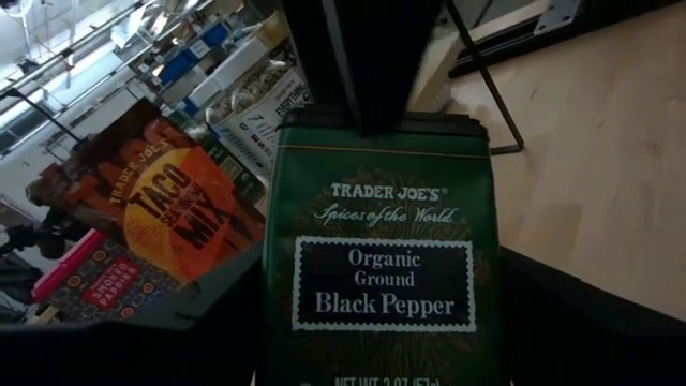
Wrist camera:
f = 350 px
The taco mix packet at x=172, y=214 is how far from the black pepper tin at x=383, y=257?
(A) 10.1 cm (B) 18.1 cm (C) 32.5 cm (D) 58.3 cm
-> B
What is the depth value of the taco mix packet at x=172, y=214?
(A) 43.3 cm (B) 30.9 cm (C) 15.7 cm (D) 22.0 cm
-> D
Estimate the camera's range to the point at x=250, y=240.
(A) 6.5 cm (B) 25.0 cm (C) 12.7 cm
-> B
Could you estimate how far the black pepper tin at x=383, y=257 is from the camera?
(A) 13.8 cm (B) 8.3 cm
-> B
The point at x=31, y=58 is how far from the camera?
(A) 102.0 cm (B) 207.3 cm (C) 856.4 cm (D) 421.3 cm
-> D
